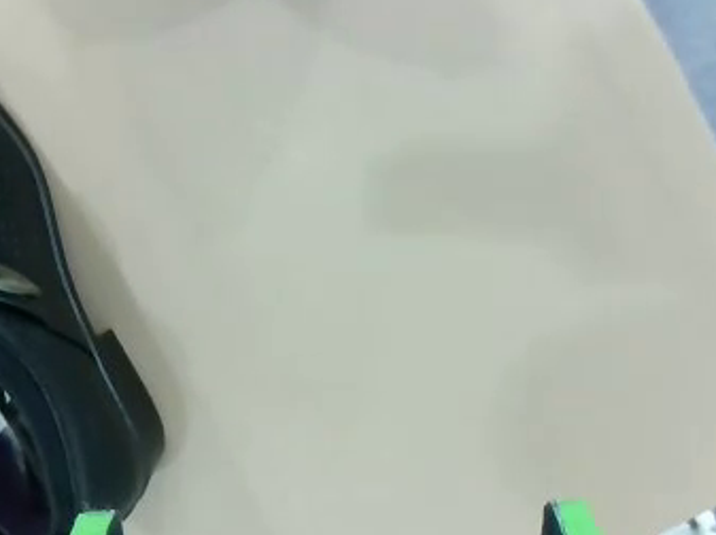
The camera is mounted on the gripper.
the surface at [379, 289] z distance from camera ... 33.1 centimetres
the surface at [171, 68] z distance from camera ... 31.7 centimetres
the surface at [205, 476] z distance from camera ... 36.7 centimetres
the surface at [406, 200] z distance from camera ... 32.0 centimetres
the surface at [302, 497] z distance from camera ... 36.4 centimetres
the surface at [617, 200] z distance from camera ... 30.9 centimetres
